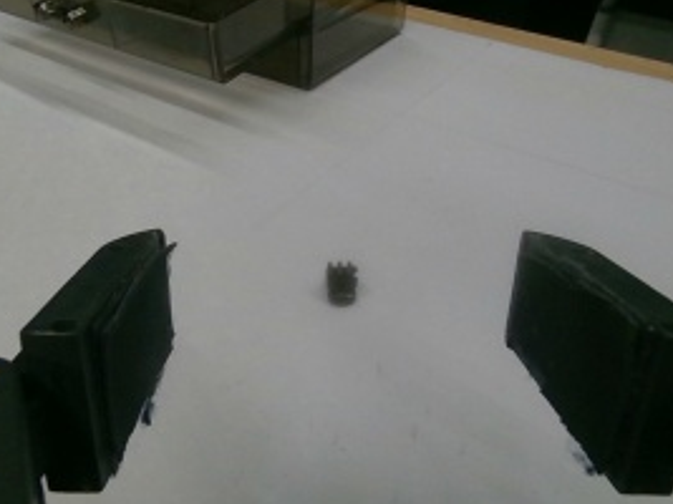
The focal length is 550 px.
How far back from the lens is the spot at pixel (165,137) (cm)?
28.7 cm.

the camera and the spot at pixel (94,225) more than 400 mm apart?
No.

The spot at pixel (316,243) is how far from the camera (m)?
0.230 m.

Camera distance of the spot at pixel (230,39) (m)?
0.264 m.

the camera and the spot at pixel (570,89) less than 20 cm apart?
No.

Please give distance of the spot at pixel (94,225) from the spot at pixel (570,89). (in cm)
30.0 cm.

